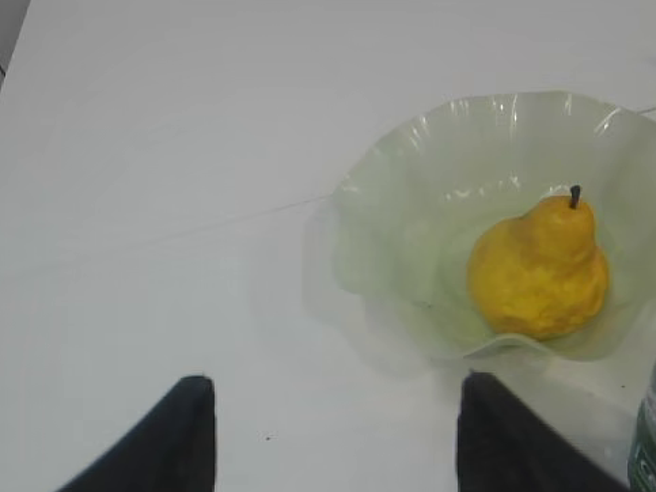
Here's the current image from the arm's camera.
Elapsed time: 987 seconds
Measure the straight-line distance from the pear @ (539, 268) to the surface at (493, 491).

260 millimetres

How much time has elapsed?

987 seconds

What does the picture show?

A yellow pear sits in a pale green, wavy-edged bowl on a white surface, with dark gripper fingers at the bottom and part of a green object at the right edge.

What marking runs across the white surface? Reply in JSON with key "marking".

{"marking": "thin line"}

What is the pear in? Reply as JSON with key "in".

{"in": "pale green bowl"}

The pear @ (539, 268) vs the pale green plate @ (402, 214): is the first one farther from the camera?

No

